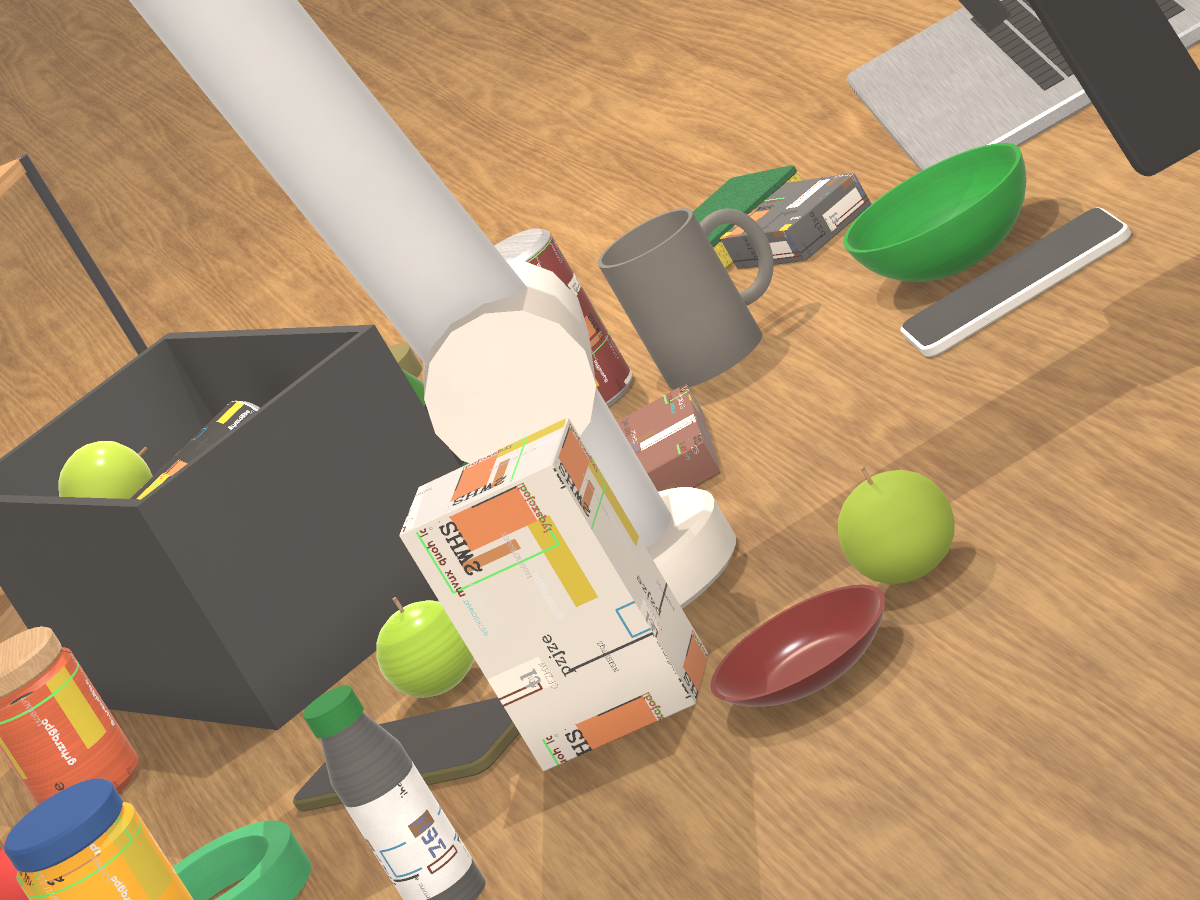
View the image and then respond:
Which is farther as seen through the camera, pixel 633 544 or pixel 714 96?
pixel 714 96

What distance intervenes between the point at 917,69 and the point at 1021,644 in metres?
1.063

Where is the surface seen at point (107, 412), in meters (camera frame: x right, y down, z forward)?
(-0.334, -0.025, 3.145)

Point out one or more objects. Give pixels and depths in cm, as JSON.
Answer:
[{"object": "bowl", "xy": [800, 648], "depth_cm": 254.1}, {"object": "bottle", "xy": [391, 802], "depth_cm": 245.5}]

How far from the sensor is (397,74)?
14.210ft

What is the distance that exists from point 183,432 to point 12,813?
0.312 metres

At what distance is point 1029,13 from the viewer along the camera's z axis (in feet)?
11.045

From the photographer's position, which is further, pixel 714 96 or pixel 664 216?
pixel 714 96

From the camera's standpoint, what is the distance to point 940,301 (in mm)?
2920

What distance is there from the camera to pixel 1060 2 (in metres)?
2.640

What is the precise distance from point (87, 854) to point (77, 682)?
1.454 feet

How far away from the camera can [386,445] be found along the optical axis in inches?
115.13

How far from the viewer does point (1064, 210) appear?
297.8cm

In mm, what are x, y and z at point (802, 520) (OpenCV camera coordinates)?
(119, 42, 2729)

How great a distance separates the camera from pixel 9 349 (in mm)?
4169

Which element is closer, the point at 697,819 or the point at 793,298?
the point at 697,819

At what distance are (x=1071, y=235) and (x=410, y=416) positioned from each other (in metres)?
0.431

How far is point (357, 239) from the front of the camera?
264.9 centimetres
